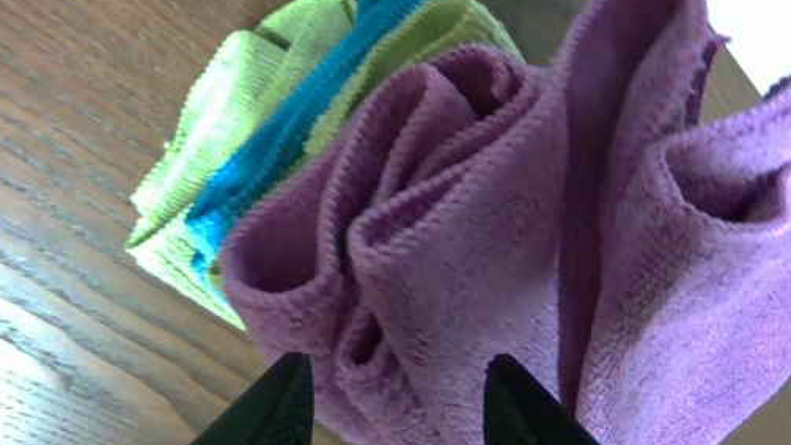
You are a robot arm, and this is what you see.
Prompt: Which gripper-frame move puts the fingers right at the cloth @ (266, 57)?
Response: left 0.043 metres, up 0.038 metres, forward 0.108 metres

